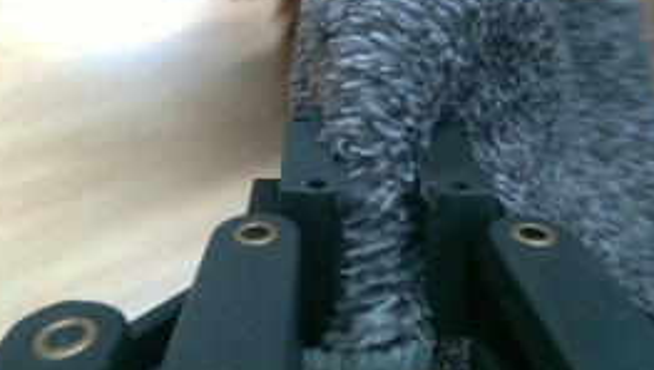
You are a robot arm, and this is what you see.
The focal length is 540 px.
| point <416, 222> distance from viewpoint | 91 mm |
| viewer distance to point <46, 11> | 251 mm |
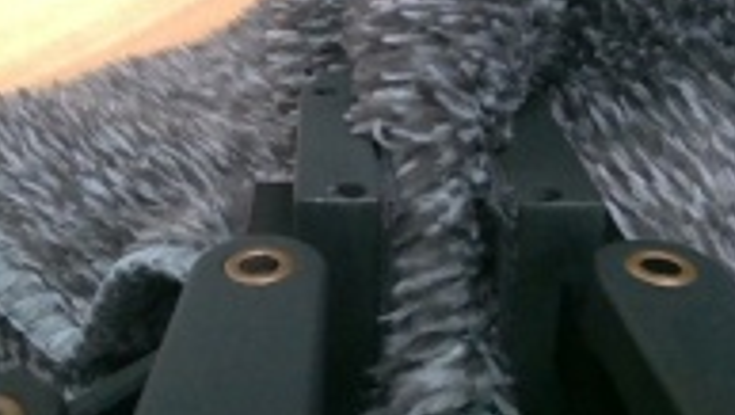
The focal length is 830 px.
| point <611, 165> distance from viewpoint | 124 mm |
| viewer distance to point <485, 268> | 93 mm |
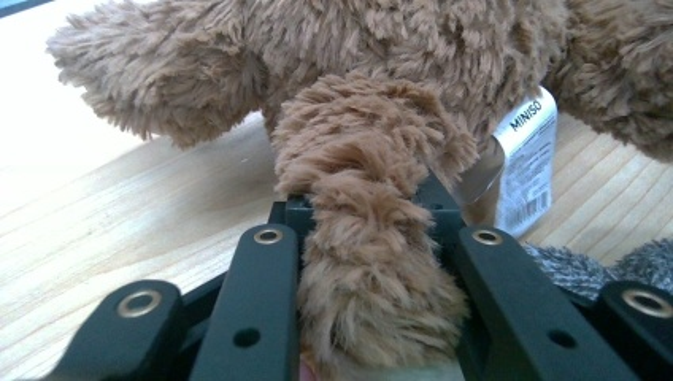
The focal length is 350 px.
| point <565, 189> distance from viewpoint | 198 mm |
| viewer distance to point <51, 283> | 172 mm |
